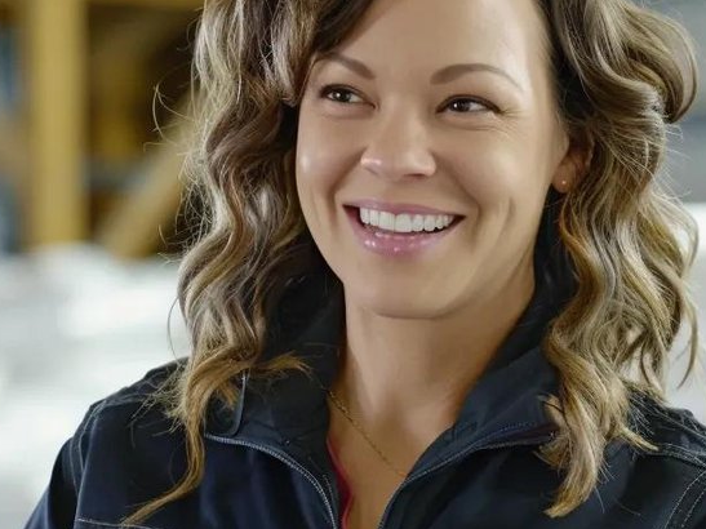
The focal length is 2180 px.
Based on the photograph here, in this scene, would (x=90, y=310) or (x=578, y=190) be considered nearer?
(x=578, y=190)

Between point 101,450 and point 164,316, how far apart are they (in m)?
2.76

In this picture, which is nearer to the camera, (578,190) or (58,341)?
(578,190)

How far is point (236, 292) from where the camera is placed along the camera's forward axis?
4.33ft

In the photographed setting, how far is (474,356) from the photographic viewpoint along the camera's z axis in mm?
1276

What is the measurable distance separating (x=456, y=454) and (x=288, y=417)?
0.12m

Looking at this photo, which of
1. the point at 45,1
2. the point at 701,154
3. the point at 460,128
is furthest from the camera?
the point at 701,154

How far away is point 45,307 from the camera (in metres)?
3.97

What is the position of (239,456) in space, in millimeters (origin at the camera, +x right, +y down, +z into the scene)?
(-67, 113, 1288)

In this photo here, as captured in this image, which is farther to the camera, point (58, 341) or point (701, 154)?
point (701, 154)

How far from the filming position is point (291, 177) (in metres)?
1.28

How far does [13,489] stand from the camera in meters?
3.25

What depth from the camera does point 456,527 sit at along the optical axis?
1201 mm

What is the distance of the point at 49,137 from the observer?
6.17 m

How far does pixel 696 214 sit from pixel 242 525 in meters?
1.20

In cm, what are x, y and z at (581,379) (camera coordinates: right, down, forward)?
(13, 6, 122)

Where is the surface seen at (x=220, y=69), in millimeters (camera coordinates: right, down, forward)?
(-78, -114, 1270)

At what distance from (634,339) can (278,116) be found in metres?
0.25

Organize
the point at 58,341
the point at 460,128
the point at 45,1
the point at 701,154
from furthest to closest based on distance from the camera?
the point at 701,154, the point at 45,1, the point at 58,341, the point at 460,128

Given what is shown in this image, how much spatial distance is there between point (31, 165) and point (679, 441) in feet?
16.7

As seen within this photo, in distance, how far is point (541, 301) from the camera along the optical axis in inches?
50.2

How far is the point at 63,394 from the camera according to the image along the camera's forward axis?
3728mm

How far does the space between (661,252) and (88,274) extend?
2962 millimetres
